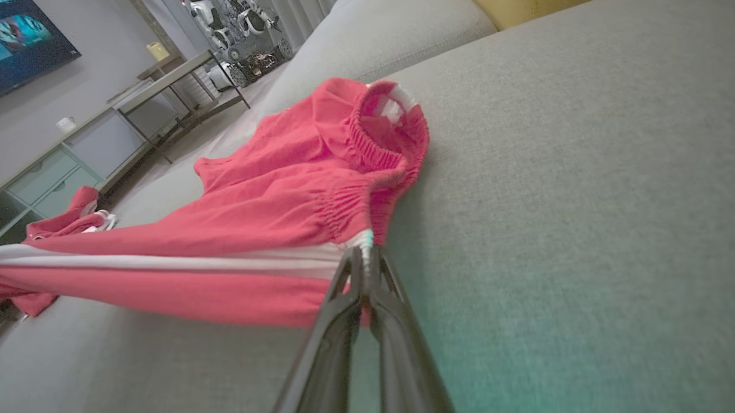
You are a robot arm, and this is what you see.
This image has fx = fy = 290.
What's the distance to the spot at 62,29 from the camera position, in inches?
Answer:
88.7 inches, roughly.
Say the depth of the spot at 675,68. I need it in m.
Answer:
Roughly 0.188 metres.
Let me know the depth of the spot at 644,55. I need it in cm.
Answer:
21.0 centimetres or so.
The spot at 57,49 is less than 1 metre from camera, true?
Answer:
no
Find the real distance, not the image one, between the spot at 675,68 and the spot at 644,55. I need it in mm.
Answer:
Somewhere around 28 millimetres.
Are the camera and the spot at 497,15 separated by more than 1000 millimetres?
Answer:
no
